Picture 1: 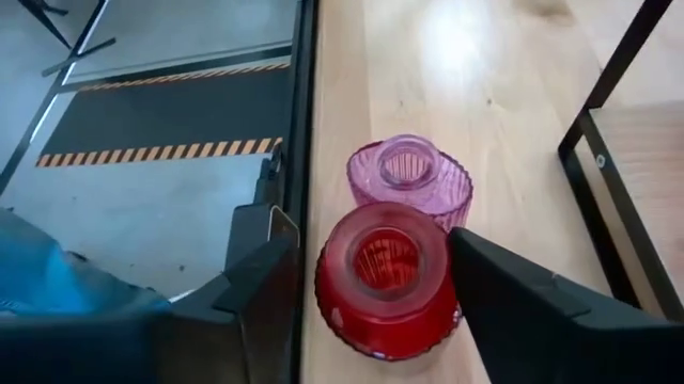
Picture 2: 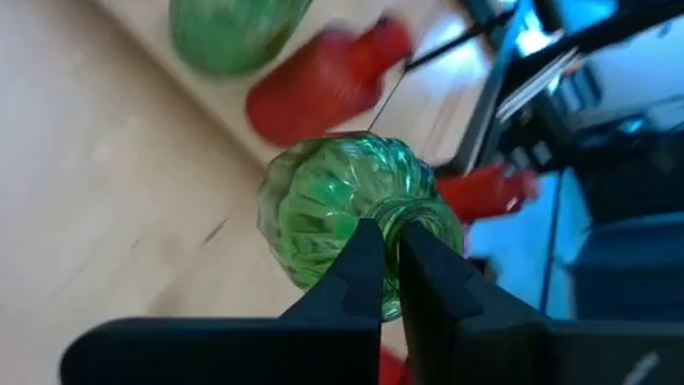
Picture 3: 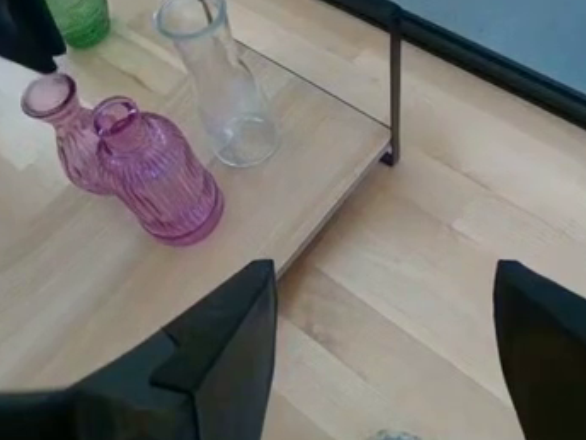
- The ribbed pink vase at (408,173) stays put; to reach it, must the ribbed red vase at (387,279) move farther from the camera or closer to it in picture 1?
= farther
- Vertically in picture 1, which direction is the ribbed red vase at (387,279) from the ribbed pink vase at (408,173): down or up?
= down
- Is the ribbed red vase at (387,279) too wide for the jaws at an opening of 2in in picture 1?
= no
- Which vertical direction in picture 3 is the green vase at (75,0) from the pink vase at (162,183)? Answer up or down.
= up
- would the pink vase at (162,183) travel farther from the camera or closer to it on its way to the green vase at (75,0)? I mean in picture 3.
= farther
